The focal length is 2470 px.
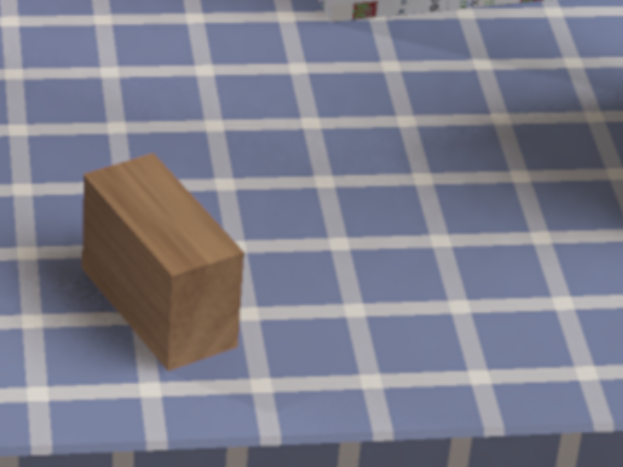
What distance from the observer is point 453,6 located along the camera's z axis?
975mm

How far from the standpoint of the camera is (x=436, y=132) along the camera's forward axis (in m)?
0.910

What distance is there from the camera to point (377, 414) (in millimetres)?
786

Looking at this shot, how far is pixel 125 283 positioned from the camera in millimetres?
804

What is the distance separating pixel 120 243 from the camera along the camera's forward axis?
79.9 cm

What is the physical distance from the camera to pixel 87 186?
2.654ft

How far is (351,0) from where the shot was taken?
3.148 ft

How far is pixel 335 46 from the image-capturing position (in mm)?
951
